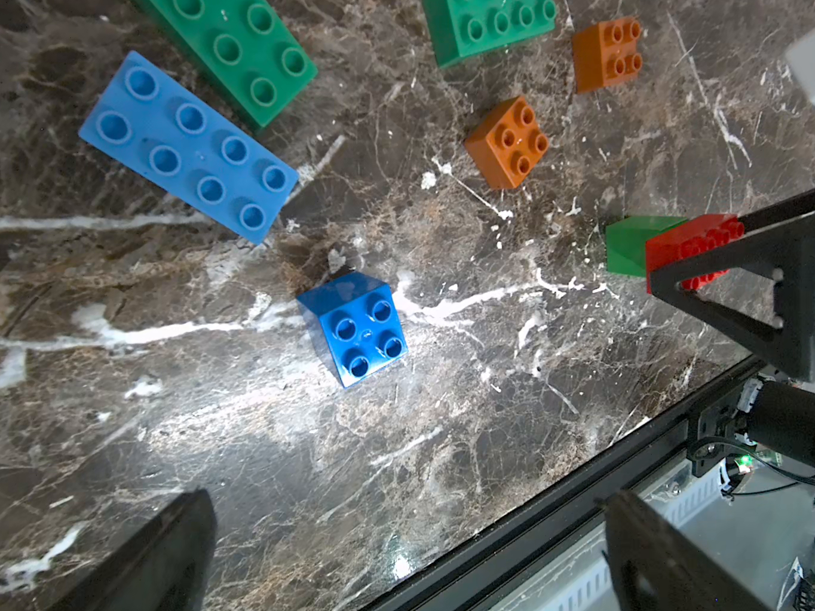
How far do you have to raise or lower the gripper, in its own frame, to point straight at the small blue brick at <149, 126>? Use centimeters. -> Up: 7.2 centimeters.
In the approach direction, what's the distance between the fingertips and the small blue brick at <149, 126>? Use centimeters. -> About 8.0 centimeters.
gap between jaw tips and the long green brick at <627, 235>? Use centimeters. -> About 24.5 centimeters.
In which direction and by how much should the end effector translate sideways to align with the small blue brick at <149, 126>? Use centimeters. -> Left: 8.6 centimeters.
